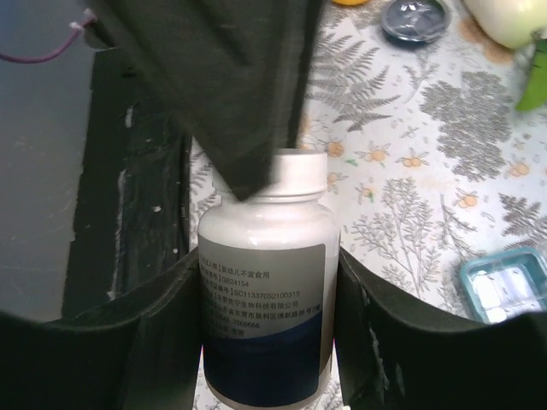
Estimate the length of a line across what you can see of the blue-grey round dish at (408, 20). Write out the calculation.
Real span ≈ 7.2 cm
Edges: (381, 21), (449, 21)
Span in the image = 449 − 381 = 68 px
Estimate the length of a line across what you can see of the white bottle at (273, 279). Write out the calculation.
Real span ≈ 4.4 cm
Edges: (202, 279), (335, 279)
Span in the image = 335 − 202 = 133 px
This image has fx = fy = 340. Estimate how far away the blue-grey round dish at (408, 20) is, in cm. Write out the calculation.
Distance = focal length × real span / span in the image = 340 × 7.2 / 68 = 36.0 cm
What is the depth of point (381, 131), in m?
0.35
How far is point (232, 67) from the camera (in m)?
0.08
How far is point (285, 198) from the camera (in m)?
0.10
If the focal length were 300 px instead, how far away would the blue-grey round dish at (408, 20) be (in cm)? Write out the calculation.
Distance = focal length × real span / span in the image = 300 × 7.2 / 68 = 31.8 cm
